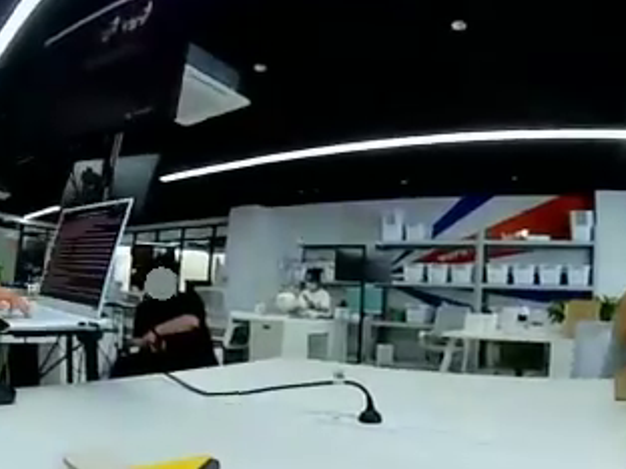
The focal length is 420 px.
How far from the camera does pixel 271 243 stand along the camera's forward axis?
6041 mm

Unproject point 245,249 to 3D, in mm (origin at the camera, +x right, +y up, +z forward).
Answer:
(-959, -198, 5956)

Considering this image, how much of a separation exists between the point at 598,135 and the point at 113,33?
3.728 meters

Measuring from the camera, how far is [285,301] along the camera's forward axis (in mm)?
4372

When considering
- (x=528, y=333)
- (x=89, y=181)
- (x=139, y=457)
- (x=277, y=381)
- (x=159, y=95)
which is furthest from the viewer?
(x=528, y=333)

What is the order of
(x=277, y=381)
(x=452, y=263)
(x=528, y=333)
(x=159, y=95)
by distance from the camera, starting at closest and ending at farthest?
1. (x=159, y=95)
2. (x=277, y=381)
3. (x=528, y=333)
4. (x=452, y=263)

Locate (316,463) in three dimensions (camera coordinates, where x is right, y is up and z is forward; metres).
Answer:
(-0.009, -0.255, 0.428)

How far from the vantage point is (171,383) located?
2.661 feet

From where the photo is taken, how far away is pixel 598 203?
4.205 meters

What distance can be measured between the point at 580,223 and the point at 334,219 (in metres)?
3.239

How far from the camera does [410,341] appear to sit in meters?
4.842

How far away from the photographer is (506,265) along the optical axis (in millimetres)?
4587

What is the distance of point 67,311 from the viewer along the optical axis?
0.791m

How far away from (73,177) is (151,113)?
1.542 m

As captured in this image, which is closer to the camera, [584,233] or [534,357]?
[534,357]

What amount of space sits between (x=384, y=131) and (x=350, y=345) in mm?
2242

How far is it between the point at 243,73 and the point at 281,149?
1326 millimetres

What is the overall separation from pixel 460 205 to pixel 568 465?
5.090 meters

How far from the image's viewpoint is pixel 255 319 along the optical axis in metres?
3.609

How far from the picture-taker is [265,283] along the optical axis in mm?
5849

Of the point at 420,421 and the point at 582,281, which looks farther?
the point at 582,281

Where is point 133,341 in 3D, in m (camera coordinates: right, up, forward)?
(-1.103, -0.592, 2.316)

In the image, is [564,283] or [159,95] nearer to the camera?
[159,95]
